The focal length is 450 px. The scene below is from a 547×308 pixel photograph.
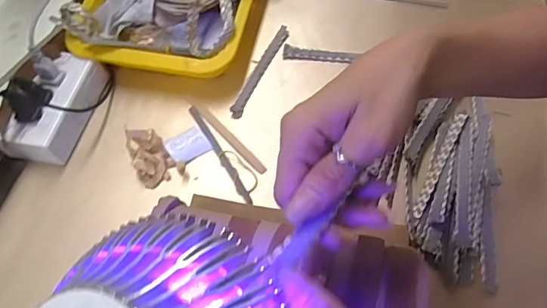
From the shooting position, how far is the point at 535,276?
1.306 ft

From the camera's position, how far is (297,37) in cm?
54.2

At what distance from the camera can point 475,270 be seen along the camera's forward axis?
397 mm

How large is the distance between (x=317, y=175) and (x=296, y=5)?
0.381m

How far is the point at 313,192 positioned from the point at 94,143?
329mm

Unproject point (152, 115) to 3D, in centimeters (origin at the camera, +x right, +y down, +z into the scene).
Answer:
(-13.5, -4.4, 50.2)

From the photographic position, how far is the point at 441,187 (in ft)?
1.385

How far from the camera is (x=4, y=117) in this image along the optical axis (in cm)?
44.3

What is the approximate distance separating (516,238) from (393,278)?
0.184 metres

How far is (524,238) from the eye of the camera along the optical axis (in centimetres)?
41.4

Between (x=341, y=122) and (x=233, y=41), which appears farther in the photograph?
(x=233, y=41)

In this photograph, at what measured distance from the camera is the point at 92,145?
1.584 feet

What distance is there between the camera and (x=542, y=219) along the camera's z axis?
0.420 metres

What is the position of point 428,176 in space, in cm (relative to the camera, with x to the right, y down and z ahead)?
(15.1, 2.2, 43.5)

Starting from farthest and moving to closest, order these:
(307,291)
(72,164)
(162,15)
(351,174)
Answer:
1. (162,15)
2. (72,164)
3. (351,174)
4. (307,291)

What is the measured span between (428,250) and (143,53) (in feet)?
1.154

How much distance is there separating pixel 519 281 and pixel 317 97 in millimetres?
280

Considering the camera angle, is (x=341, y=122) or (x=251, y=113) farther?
(x=251, y=113)

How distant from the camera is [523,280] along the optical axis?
15.60 inches

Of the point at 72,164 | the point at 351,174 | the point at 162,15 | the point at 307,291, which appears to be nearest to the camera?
the point at 307,291

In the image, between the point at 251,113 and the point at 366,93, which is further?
the point at 251,113

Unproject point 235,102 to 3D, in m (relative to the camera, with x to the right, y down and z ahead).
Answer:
(-0.042, -0.057, 0.492)

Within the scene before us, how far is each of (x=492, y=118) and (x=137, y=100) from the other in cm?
37.7
